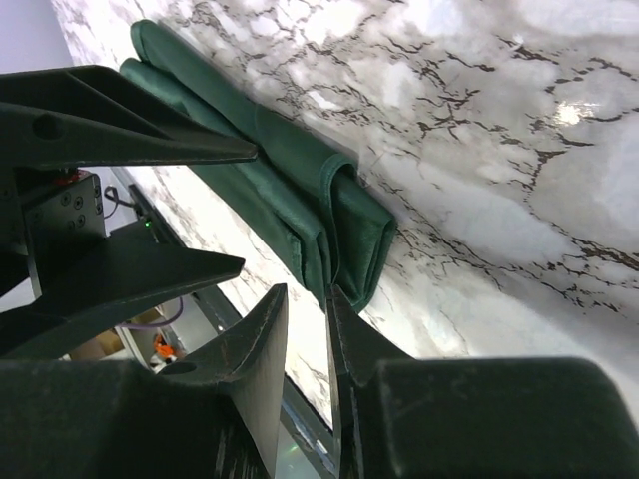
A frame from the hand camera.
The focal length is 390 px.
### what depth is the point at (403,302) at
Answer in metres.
~0.189 metres

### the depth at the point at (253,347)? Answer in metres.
~0.088 metres

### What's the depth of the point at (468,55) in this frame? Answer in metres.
~0.113 metres

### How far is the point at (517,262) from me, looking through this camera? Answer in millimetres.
~130 millimetres

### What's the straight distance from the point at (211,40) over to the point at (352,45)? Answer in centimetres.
~12.1 centimetres

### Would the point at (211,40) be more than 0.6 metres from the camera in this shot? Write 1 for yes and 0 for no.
0

